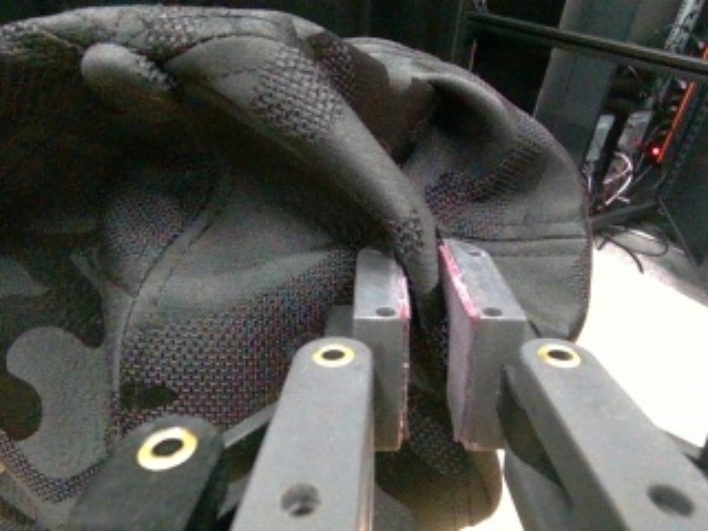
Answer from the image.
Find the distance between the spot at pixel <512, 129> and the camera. 14.5cm, roughly.
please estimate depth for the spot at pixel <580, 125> Estimated at 153.7cm.
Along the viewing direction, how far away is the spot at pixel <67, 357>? Roughly 11.0cm from the viewpoint.
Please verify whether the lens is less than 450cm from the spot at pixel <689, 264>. yes
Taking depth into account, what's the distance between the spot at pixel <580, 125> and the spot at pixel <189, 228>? 168.2cm or so.
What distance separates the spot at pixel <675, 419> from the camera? The camera is 32.6cm from the spot at pixel <675, 419>.
